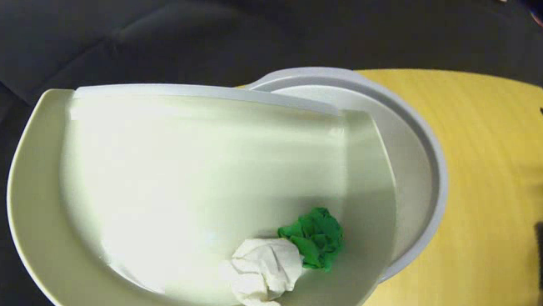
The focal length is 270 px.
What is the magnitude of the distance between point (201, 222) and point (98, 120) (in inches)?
3.89

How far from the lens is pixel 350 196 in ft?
0.570

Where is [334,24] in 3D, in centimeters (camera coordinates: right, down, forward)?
(9.9, -21.6, 34.1)

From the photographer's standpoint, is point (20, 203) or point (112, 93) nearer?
point (20, 203)

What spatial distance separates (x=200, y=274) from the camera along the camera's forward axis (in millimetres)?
130

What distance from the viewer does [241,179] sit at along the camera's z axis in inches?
6.29

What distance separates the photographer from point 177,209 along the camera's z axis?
0.465 ft

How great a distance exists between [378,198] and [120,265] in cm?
16.2

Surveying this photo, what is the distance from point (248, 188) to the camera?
15.9 centimetres

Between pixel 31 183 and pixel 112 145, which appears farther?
pixel 112 145

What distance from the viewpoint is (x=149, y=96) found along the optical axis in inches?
5.86

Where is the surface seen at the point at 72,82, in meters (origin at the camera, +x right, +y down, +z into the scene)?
(-0.316, -0.159, 0.345)

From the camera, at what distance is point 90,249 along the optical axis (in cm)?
11.3

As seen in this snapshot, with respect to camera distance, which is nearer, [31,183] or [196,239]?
[31,183]

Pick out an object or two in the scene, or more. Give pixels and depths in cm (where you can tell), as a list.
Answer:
- white garbage bin (422, 173)
- pale dustpan (151, 183): 14.2 cm
- white paper ball (264, 282)
- green paper ball (314, 236)

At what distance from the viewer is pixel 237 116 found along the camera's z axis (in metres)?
0.165

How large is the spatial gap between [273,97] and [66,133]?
0.136m

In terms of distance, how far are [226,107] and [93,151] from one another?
0.088 meters
